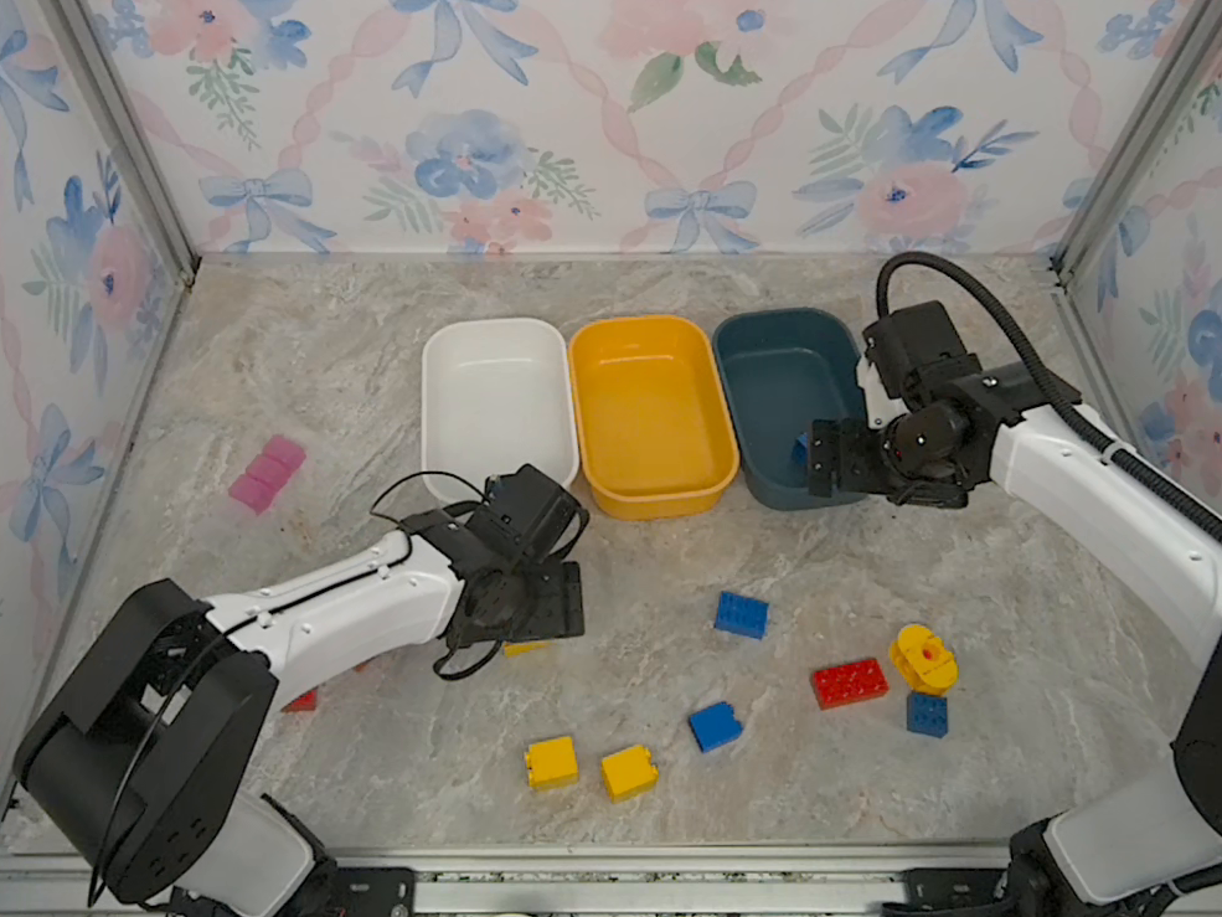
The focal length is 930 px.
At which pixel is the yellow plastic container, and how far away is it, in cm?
(659, 443), 103.8 cm
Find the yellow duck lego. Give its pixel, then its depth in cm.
(918, 654), 87.2 cm
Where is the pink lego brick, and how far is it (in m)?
(280, 459), 1.021 m
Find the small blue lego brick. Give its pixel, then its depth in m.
(928, 714), 0.846 m
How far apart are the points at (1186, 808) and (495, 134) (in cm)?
91.3
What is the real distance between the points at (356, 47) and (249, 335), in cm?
37.7
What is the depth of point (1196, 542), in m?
0.496
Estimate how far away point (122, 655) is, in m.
0.464
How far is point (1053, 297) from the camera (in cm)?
122.6
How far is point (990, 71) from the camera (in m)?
1.048
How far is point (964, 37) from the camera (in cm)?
102.4
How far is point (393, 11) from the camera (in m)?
0.998
